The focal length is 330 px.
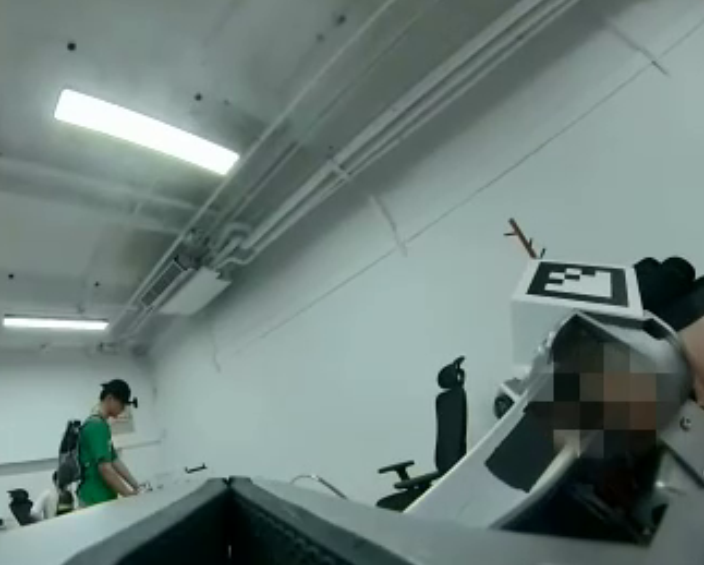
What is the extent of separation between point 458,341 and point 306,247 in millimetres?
1729

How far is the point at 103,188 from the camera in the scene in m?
2.20

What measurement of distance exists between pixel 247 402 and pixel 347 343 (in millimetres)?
1446

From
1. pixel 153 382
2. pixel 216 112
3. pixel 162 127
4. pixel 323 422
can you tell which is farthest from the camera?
pixel 153 382

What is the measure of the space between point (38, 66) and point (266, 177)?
212.2 centimetres

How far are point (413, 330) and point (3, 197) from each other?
3.58 metres

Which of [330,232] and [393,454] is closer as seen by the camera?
[393,454]

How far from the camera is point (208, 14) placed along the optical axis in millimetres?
1920

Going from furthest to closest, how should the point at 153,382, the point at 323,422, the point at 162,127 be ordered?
the point at 153,382 > the point at 323,422 > the point at 162,127

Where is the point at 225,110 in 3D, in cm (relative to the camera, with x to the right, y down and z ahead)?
(-99.2, -153.8, 259.5)

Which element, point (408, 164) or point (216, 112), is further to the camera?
point (408, 164)

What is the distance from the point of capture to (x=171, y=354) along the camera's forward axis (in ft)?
14.13

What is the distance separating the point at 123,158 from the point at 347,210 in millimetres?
2159

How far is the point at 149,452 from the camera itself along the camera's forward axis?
3.82m

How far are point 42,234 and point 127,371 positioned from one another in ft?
8.98

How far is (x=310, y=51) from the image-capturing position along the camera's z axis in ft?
8.49

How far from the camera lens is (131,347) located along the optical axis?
436.0 cm

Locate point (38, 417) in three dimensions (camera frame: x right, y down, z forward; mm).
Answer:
(-3789, 1699, 2620)

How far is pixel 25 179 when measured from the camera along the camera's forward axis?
5.830 feet

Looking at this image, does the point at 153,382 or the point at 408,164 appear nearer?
the point at 408,164

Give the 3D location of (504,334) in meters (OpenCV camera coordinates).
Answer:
(1.155, 0.365, 2.552)

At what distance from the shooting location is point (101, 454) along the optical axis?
4.901ft

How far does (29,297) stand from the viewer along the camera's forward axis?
8.176ft
